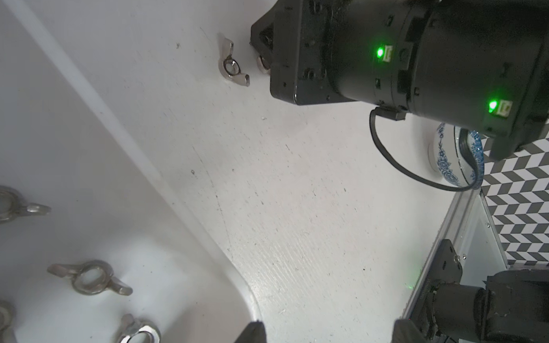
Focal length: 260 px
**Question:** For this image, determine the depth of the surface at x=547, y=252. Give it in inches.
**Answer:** 17.4 inches

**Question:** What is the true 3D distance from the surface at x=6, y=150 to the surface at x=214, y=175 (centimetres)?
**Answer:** 9.5 centimetres

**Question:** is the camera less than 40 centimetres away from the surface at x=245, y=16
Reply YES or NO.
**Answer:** YES

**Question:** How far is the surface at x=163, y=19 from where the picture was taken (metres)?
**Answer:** 0.179 metres

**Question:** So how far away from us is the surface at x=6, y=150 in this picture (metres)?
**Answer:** 0.135 metres

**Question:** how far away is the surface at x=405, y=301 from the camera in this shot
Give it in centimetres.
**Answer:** 30.3 centimetres

